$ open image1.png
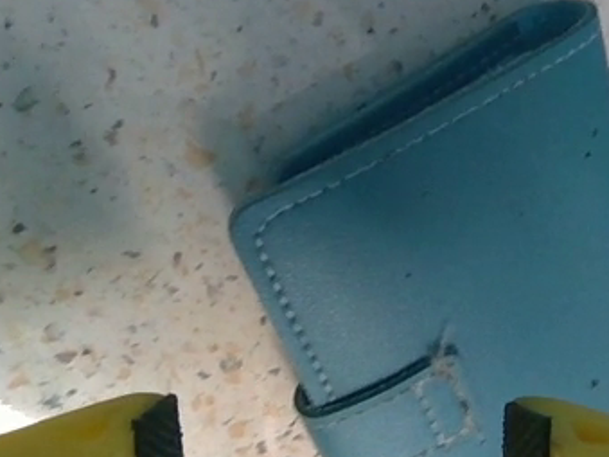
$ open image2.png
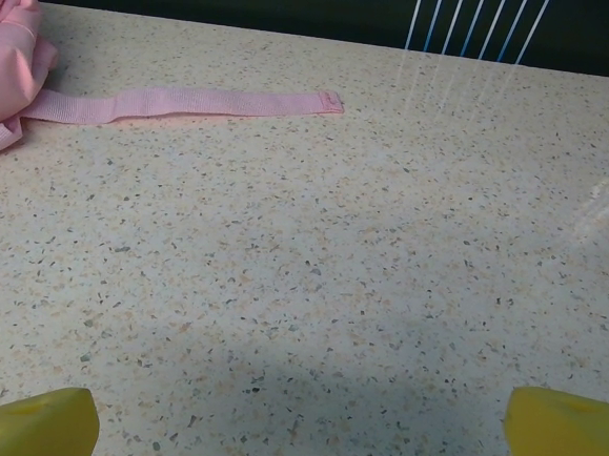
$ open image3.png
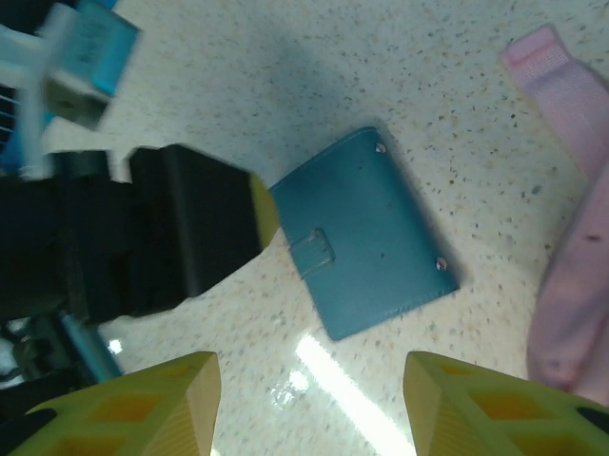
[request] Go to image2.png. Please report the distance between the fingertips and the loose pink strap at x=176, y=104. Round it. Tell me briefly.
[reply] approx 11 in
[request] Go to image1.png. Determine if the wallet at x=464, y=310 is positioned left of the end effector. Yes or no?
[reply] No
